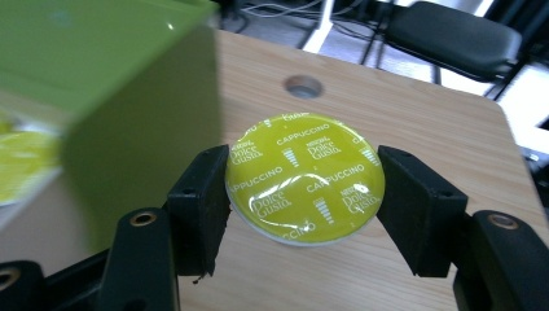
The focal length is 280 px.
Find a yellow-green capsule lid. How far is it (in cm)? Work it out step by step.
Position in the image: (304, 176)
Edge pixels: (225, 179), (383, 179)
Size in the image = 383 − 225 = 158 px
Actual size ≈ 4.8 cm
Distance from the camera = focal length × actual size ÷ size in the image = 280 × 4.8 ÷ 158 = 8.5 cm
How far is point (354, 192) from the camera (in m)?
0.079
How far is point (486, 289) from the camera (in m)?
0.060
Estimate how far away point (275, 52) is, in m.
0.397
